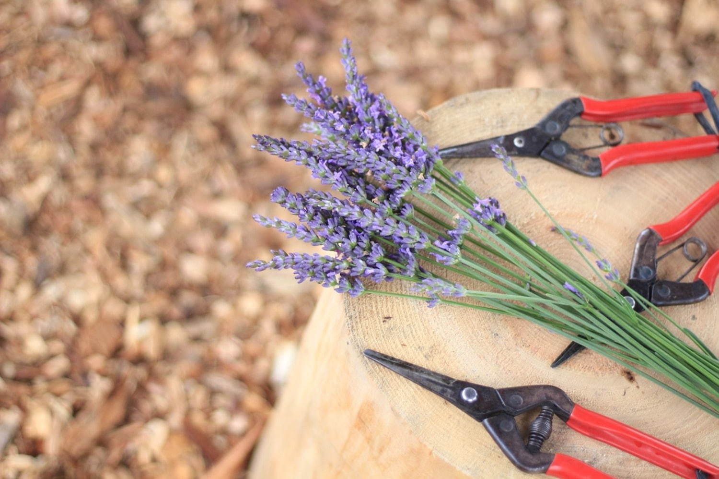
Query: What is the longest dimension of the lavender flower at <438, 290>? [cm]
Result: 3 centimetres
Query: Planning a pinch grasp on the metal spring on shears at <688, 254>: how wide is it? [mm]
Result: 17 millimetres
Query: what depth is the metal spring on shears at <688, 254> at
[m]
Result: 0.63 metres
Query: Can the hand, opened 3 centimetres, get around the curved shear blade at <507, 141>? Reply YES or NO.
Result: YES
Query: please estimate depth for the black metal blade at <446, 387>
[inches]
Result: 22 inches
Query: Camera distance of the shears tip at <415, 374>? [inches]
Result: 22 inches
